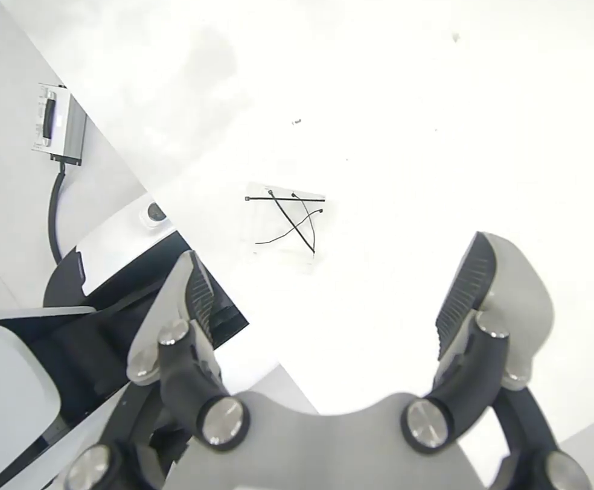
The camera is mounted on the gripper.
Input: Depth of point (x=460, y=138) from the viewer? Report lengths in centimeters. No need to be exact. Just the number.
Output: 29
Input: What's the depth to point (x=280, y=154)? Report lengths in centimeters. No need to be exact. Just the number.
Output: 34
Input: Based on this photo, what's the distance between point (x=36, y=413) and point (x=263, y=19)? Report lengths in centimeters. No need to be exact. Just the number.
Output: 53
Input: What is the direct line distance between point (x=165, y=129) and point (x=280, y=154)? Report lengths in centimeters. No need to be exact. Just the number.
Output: 15
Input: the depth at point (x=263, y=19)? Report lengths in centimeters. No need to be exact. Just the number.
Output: 32
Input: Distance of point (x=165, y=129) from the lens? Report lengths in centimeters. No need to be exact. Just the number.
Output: 36
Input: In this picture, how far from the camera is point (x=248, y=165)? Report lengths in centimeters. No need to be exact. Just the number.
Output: 35
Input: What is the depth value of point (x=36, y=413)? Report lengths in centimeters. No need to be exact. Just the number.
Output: 35
